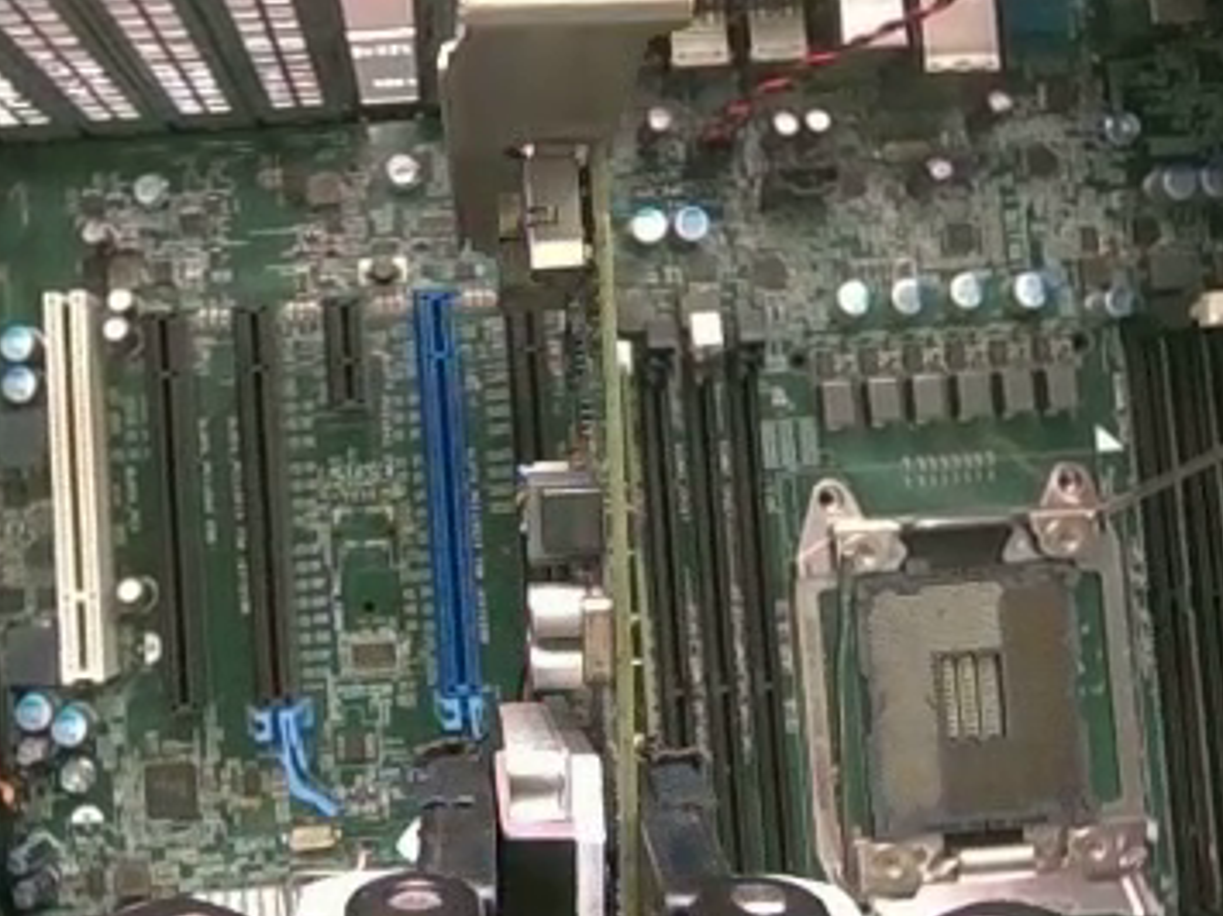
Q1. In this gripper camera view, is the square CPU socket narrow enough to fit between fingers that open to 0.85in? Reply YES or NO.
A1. NO

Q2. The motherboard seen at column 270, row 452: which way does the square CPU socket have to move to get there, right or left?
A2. Left

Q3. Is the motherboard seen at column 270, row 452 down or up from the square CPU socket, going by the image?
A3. Up

